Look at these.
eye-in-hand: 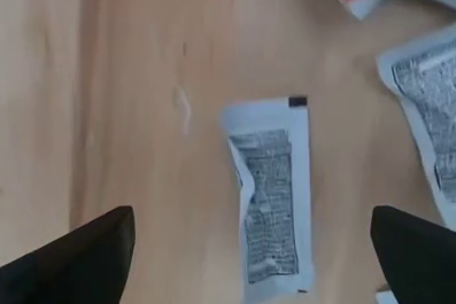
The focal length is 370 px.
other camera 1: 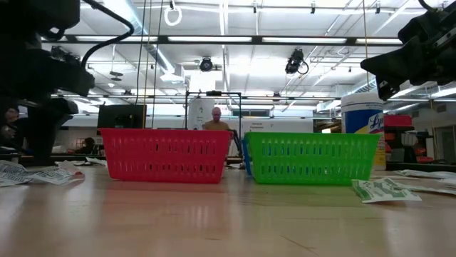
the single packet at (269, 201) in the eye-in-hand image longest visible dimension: 6.6 cm
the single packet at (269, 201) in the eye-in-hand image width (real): 2.3 cm
